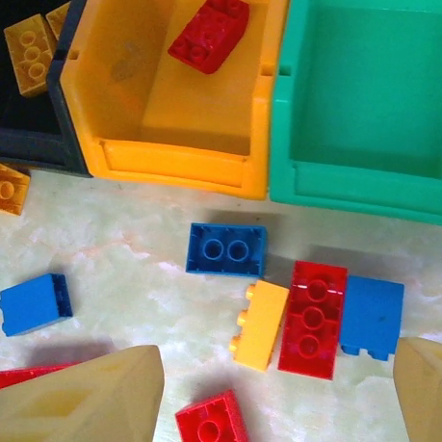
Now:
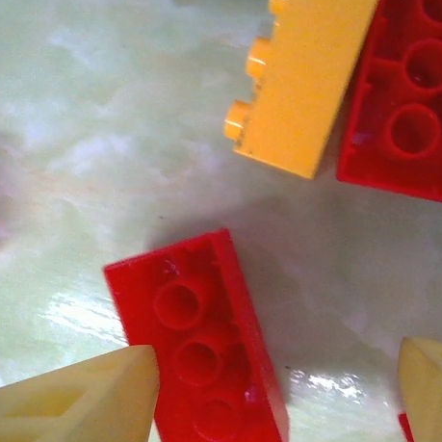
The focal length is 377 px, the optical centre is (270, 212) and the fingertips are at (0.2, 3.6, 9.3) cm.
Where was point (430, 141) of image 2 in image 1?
[316, 350]
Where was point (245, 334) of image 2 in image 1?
out of view
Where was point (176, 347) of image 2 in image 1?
out of view
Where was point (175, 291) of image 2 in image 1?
[207, 425]
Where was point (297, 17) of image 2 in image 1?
[257, 301]
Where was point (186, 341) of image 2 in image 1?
out of view
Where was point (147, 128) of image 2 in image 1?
[192, 338]
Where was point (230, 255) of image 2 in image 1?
[233, 405]
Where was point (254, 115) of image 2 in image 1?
[240, 342]
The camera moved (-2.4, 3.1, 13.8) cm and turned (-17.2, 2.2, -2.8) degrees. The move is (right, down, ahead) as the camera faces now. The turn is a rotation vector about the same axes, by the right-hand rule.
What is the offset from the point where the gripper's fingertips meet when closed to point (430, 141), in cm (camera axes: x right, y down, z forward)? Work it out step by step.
In image 1: (316, 350)
Lens distortion: small
Without the rotation = (316, 350) rotated by (17.2, -2.2, 2.8) degrees = (295, 232)
Shift in x = 295 - 430 = -135 px
Pixels from centre = 295 - 270 = 25 px
Depth = (focal length * move right - pixels from centre * move ahead) / shift = (377 * (-2.4) - 25 * 13.8) / (-135) = (-904.8 - 345) / (-135) = -1249.8 / (-135) = 9.3 cm
Right of the camera = (x - centre x) * depth / focal length = (430 - 270) * 9.3 / 377 = 3.9 cm
Down from the camera = (y - centre y) * depth / focal length = (141 - 212) * 9.3 / 377 = -1.8 cm
From the fingertips = (right, down, depth) - fingertips = (3.9, -1.8, 9.3) - (0.2, 3.6, 9.3) = (3.7, -5.4, 0.0) cm
Between the fingers? no
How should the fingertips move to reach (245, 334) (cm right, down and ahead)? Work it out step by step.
In image 1: out of view, so can't triangulate
Estimated depth ~ 9.7 cm
Right of the camera = (x - centre x) * depth / focal length = (245 - 270) * 9.7 / 377 = -0.6 cm
Down from the camera = (y - centre y) * depth / focal length = (334 - 212) * 9.7 / 377 = 3.1 cm
From the fingertips = (right, down, depth) - fingertips = (-0.6, 3.1, 9.7) - (0.2, 3.6, 9.3) = (-0.8, -0.5, 0.4) cm
Between the fingers? maybe
